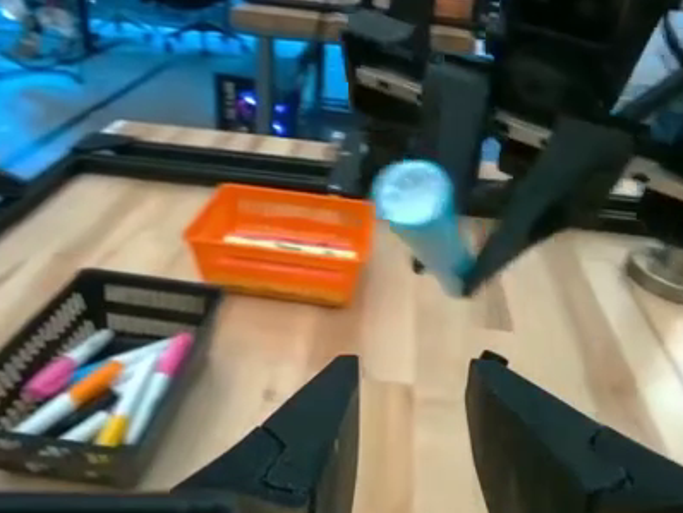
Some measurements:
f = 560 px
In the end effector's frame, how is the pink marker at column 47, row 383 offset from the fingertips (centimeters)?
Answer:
Move the gripper 21.1 cm left, 12.0 cm down and 20.8 cm forward.
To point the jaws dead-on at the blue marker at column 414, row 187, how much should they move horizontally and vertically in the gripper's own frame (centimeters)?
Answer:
The alignment correction needed for the blue marker at column 414, row 187 in the gripper's frame is 0.3 cm right and 2.8 cm up.
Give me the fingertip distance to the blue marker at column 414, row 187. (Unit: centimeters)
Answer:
Roughly 6.5 cm.
